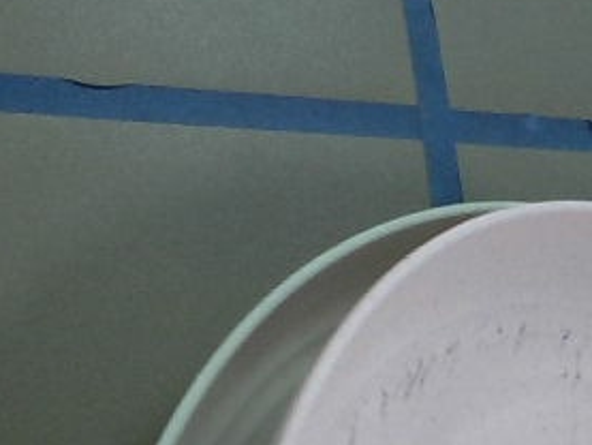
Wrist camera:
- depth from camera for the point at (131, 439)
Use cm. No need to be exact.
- 21 centimetres
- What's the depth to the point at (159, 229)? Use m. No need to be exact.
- 0.23 metres
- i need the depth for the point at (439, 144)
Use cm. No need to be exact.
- 27 centimetres
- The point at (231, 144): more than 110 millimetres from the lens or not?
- yes
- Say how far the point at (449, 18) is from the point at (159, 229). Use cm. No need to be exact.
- 11 centimetres
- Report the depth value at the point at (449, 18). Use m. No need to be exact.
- 0.29 metres
